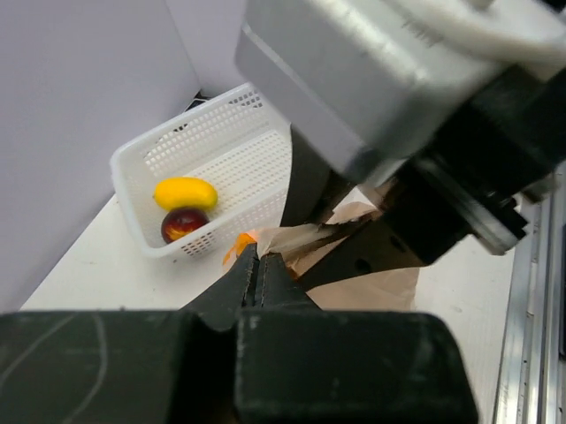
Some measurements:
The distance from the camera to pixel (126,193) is 21.6 in.
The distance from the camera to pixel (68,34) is 22.1 in.
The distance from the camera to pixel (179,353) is 1.5 in.
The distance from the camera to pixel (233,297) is 3.5 in.
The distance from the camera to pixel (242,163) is 26.6 in.
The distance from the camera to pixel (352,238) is 5.5 in.
